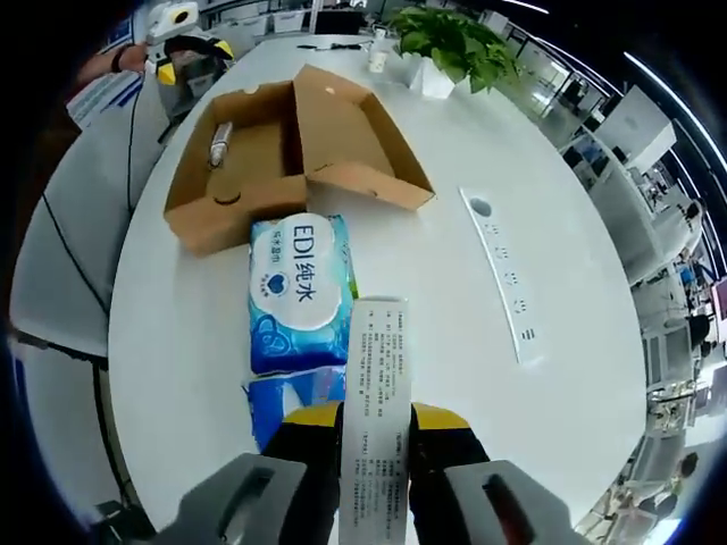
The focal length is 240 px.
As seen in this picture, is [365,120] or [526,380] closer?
[526,380]

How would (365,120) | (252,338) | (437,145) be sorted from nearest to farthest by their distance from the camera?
(252,338) → (365,120) → (437,145)

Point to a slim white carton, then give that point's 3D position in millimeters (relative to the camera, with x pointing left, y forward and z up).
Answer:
(375,397), at (0, 89, -42)

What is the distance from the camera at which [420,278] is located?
0.28m

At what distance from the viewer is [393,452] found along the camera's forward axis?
78mm

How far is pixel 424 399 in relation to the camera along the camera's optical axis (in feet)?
0.76

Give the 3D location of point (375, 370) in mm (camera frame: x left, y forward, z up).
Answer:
(0, 95, -32)

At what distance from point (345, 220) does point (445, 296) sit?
15.3 cm

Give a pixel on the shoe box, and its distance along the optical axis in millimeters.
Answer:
[290,147], 317 millimeters

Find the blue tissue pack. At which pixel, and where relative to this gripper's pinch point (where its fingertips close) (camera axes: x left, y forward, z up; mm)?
(298, 290), offset (71, 51, 57)

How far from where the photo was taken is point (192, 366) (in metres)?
0.19

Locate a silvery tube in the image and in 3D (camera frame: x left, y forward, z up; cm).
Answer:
(220,143), at (24.8, 26.9, 23.9)

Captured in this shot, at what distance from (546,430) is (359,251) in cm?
36.6

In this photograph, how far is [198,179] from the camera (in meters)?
0.23

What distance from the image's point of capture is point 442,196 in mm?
336

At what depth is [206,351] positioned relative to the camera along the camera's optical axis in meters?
0.20

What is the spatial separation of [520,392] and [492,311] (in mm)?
116

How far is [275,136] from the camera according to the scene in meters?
0.32

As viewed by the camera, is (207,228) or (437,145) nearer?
(207,228)

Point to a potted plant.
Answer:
(449, 45)

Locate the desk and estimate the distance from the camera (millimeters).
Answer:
(454,330), 264 millimeters

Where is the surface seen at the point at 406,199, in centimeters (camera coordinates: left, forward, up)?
(-3.6, 26.6, 11.0)

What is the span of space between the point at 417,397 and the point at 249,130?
1.654ft
